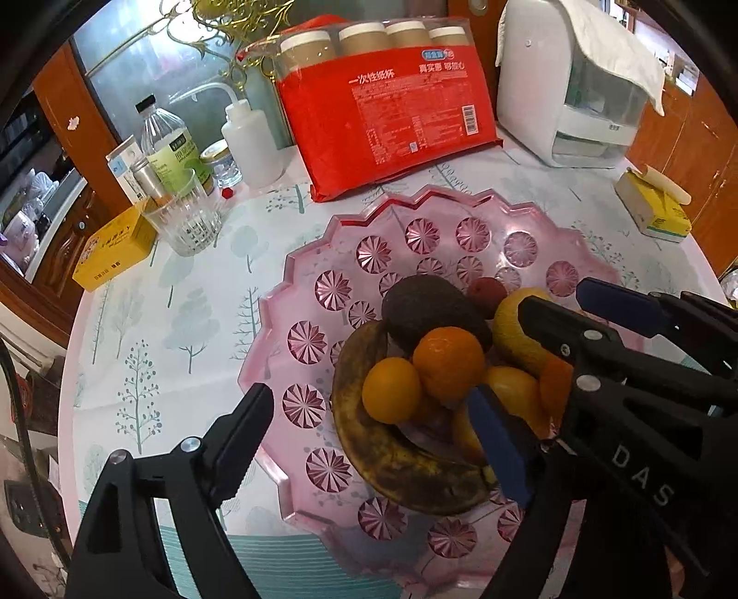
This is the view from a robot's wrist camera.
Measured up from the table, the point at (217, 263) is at 0 centimeters.
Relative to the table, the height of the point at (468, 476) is 6 centimeters.
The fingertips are 8 centimeters off the table.
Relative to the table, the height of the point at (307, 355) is 4 centimeters.
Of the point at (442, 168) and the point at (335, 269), the point at (335, 269) is higher.
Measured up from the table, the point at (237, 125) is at 10 centimeters.
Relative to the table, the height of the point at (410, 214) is 6 centimeters.
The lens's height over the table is 21 centimeters.
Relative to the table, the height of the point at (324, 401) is 3 centimeters.
